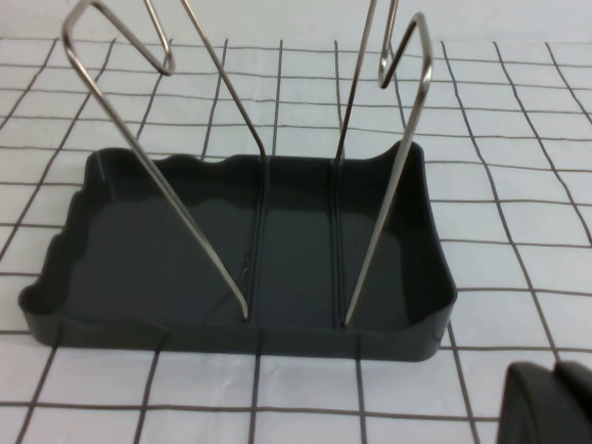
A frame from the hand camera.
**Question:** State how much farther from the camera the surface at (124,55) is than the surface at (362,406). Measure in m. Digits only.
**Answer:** 0.268

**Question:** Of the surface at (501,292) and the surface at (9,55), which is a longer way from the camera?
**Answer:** surface at (9,55)

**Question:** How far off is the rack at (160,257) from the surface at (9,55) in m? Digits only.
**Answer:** 0.303

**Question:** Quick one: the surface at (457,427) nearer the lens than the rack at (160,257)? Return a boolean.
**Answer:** True

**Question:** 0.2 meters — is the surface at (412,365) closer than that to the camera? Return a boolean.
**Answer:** False

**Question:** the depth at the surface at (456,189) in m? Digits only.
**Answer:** 0.418

